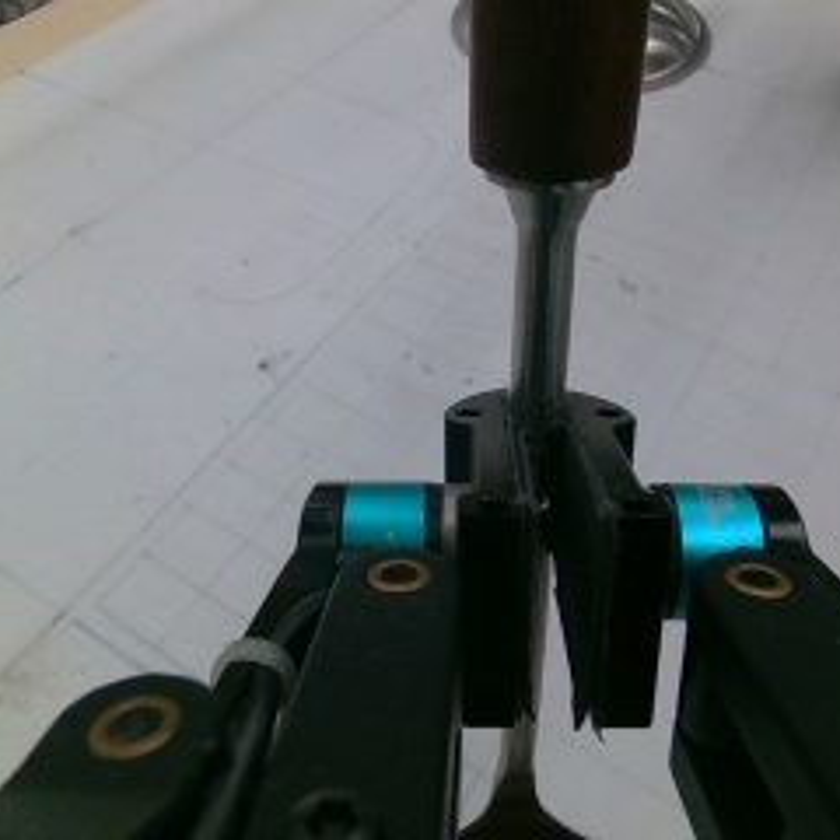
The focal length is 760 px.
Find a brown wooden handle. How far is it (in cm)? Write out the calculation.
Location: (554, 47)
Opposite edges: (470, 92), (638, 92)
Size in the image = 638 - 470 = 168 px
Actual size ≈ 1.9 cm
Depth = focal length * actual size / size in the image = 760 * 1.9 / 168 = 8.6 cm
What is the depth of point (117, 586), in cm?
22.5
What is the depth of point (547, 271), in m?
0.09
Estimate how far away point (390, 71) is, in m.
0.41
